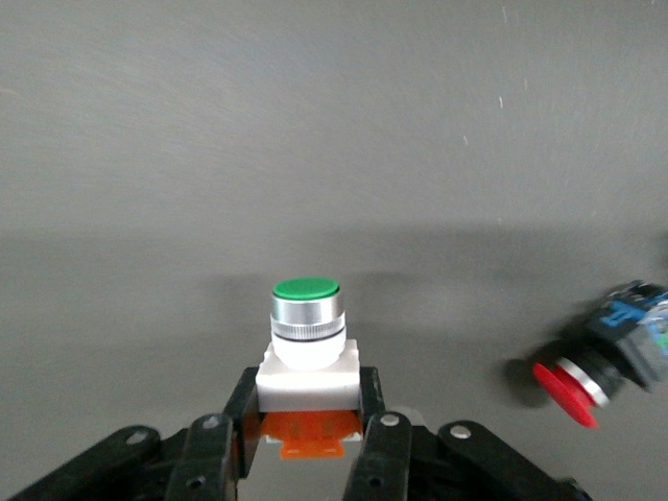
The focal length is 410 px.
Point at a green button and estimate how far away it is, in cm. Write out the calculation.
Location: (307, 287)
Opposite edges: (273, 288), (338, 288)
Span in the image = 338 - 273 = 65 px
Physical span ~ 2.4 cm
Distance from the camera = focal length * physical span / span in the image = 410 * 2.4 / 65 = 15.1 cm
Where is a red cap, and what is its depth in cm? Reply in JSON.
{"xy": [562, 386], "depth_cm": 20.5}
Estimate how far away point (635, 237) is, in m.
0.22
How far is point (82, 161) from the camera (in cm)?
20.3
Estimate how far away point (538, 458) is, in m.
0.24
